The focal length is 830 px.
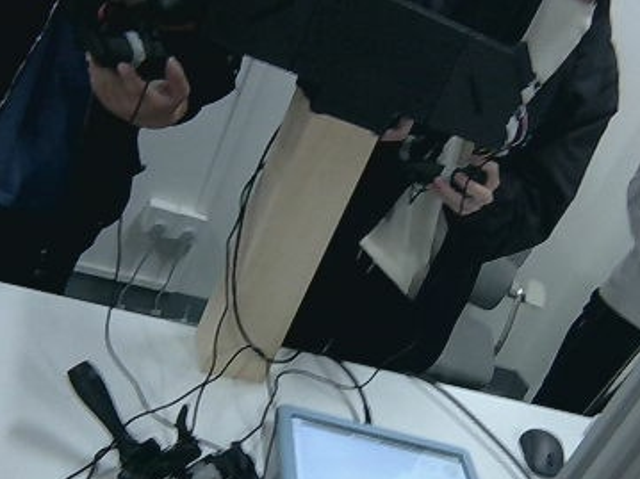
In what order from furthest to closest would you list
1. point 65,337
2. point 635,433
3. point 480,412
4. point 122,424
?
1. point 480,412
2. point 65,337
3. point 122,424
4. point 635,433

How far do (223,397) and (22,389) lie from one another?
0.769 feet

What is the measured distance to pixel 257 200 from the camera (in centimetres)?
99.0

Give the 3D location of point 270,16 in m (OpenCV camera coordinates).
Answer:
(-0.048, -0.218, 0.845)

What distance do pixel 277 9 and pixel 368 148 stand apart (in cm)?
19.5

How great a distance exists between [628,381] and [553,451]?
677 millimetres

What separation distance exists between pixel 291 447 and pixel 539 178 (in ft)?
2.01

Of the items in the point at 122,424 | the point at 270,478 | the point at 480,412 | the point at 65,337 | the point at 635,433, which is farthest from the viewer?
the point at 480,412

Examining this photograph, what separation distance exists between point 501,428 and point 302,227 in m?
0.47

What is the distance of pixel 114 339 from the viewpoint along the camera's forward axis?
3.368ft

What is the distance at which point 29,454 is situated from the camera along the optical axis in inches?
31.70

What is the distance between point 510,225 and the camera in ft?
4.14

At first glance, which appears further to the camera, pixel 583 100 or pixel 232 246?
pixel 583 100

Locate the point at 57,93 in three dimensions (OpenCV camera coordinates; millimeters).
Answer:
(-357, -198, 1182)

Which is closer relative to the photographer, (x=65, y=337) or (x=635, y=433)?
(x=635, y=433)

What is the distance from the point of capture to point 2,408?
849 millimetres

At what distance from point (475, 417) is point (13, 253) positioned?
72.3 centimetres

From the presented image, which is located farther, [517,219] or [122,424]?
[517,219]

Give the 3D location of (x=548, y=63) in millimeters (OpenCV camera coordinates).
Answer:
(335, -258, 1228)

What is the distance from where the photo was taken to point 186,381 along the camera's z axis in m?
1.01

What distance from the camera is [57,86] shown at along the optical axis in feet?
3.87

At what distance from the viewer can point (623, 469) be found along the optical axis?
508 millimetres

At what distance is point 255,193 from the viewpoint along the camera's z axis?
1000 millimetres
